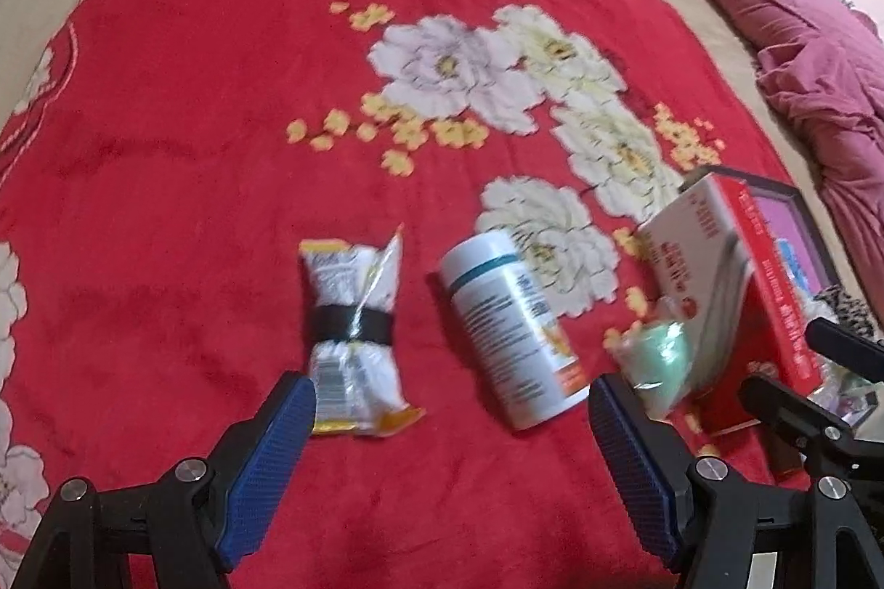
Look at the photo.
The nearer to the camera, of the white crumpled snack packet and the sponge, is the white crumpled snack packet.
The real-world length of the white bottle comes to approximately 10.8 cm.
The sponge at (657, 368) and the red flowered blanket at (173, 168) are 33.8 cm apart.
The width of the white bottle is 4.9 cm.
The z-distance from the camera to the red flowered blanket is 24.5 cm.
